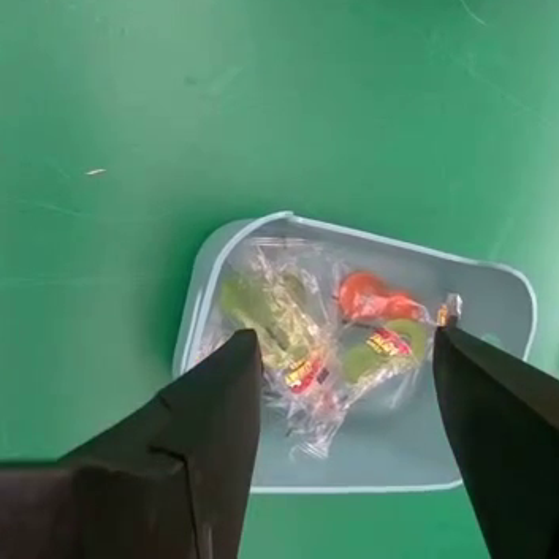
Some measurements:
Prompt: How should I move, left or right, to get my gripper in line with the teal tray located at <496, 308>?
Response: Right

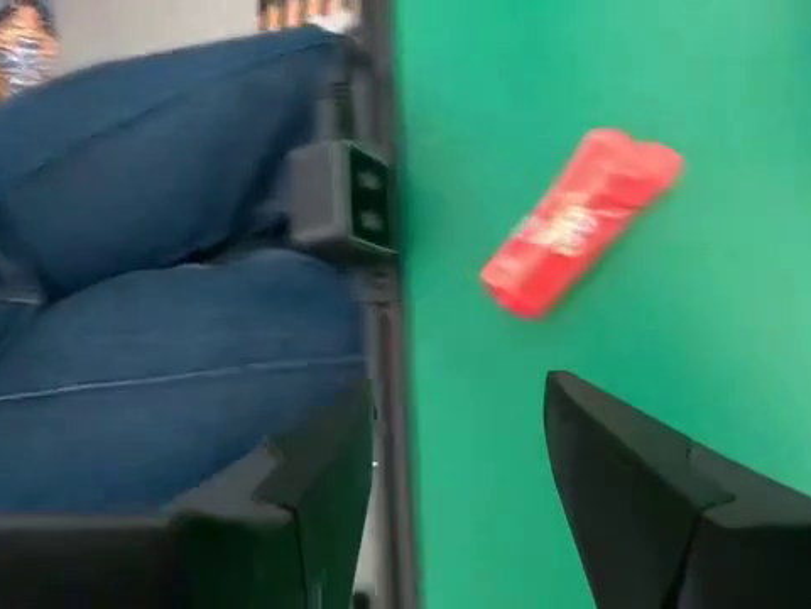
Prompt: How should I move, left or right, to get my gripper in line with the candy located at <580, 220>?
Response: Right

